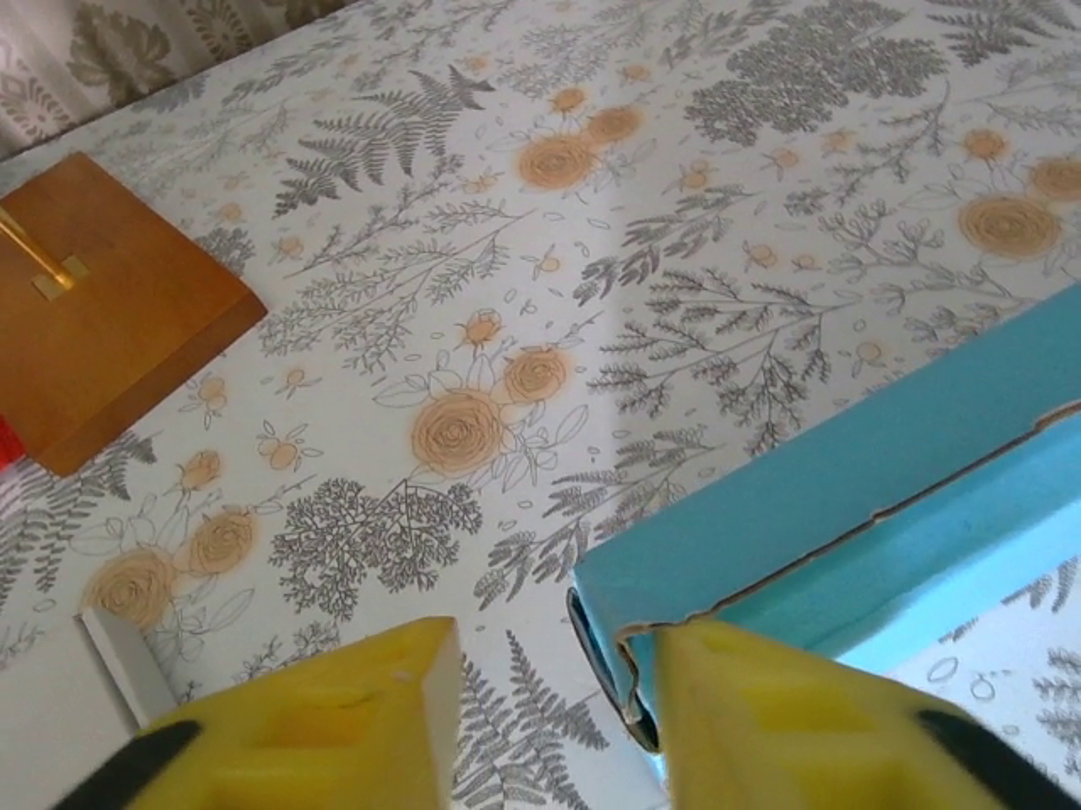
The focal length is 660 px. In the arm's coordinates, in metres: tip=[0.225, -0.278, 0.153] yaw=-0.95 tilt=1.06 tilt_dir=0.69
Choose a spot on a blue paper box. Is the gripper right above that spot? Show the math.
Blue paper box: at (933, 498)
Where the gripper would land: (615, 762)
Gap right in the picture ≈ 0.056 m
Gap up in the picture ≈ 0.019 m
Picture right, in the arm's axes = (cos(yaw), sin(yaw)) = (cos(-0.95), sin(-0.95)) = (0.582, -0.813)
Picture up, in the arm's axes = (-sin(yaw), cos(yaw)) = (0.813, 0.582)
Move = gap right × picture right + gap up × picture up = 0.056 × (0.582, -0.813) + 0.019 × (0.813, 0.582) = (0.048, -0.034) m
Target = tip + move = (0.225, -0.278) + (0.048, -0.034) = (0.273, -0.312) m
Length of the move = √(0.048² + (-0.034)²) = 0.059 m
Lined up (within 0.02 m)? 0.059 ≥ 0.02, so no
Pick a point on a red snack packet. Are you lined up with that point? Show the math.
Red snack packet: at (12, 451)
Where the gripper would land: (615, 762)
Gap right in the picture ≈ -0.267 m
Gap up in the picture ≈ 0.128 m
Picture right, in the arm's axes = (cos(yaw), sin(yaw)) = (cos(-0.95), sin(-0.95)) = (0.582, -0.813)
Picture up, in the arm's axes = (-sin(yaw), cos(yaw)) = (0.813, 0.582)
Move = gap right × picture right + gap up × picture up = -0.267 × (0.582, -0.813) + 0.128 × (0.813, 0.582) = (-0.051, 0.292) m
Target = tip + move = (0.225, -0.278) + (-0.051, 0.292) = (0.174, 0.014) m
Length of the move = √((-0.051)² + 0.292²) = 0.296 m
Lined up (within 0.02 m)? 0.296 ≥ 0.02, so no
